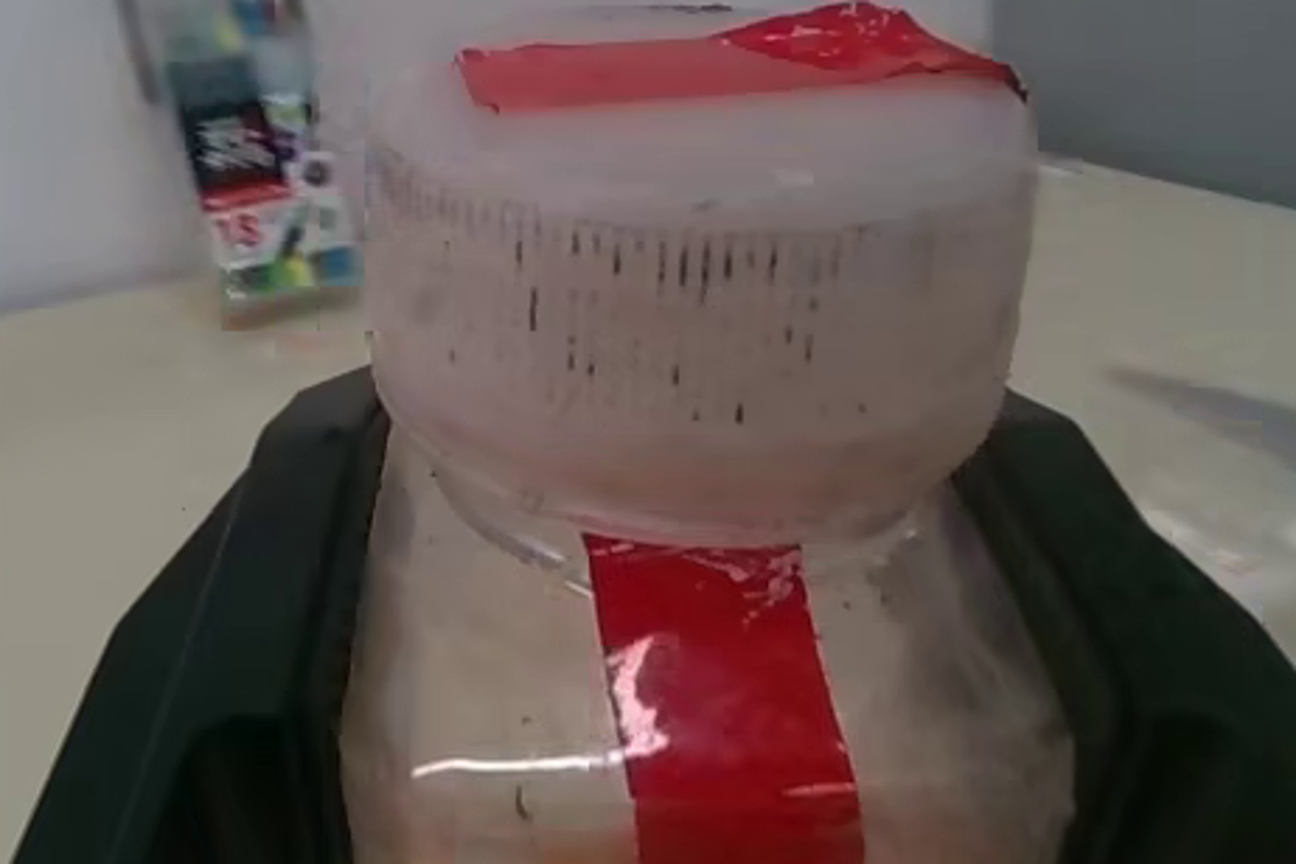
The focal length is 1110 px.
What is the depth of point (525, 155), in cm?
6.0
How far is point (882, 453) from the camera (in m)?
0.064
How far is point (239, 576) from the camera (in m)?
0.066
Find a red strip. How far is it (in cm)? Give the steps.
Position in the image: (741, 775)
Opposite edges: (627, 761), (840, 730)
Apparent size = sqrt((840 - 627)**2 + (761 - 730)**2) = 215 px
Real size ~ 1.2 cm
Depth = focal length * real size / apparent size = 1110 * 1.2 / 215 = 6.2 cm
